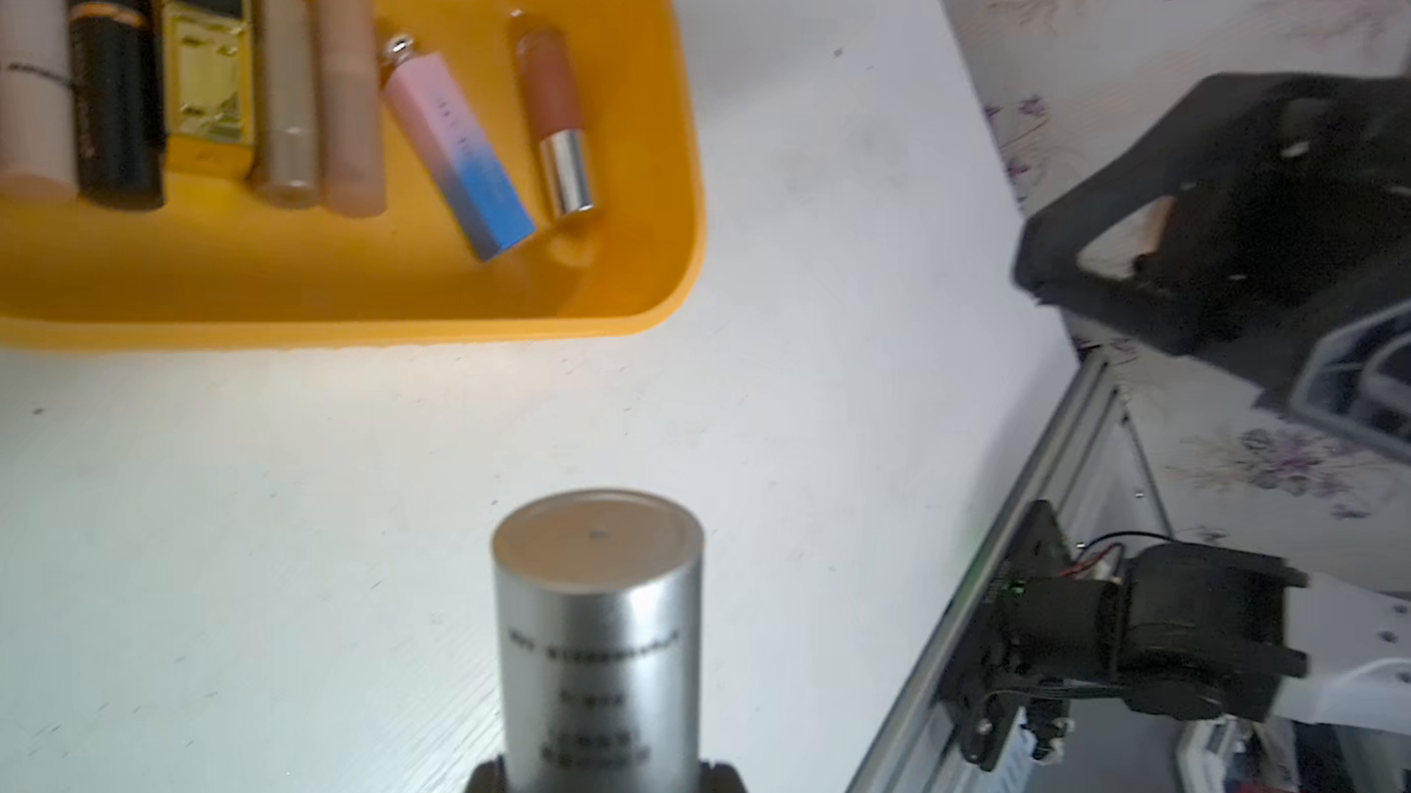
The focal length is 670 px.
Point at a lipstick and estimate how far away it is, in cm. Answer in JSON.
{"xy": [596, 655], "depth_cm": 6.1}
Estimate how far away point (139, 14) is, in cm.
19.7
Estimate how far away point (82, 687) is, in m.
0.187
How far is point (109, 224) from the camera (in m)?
0.202
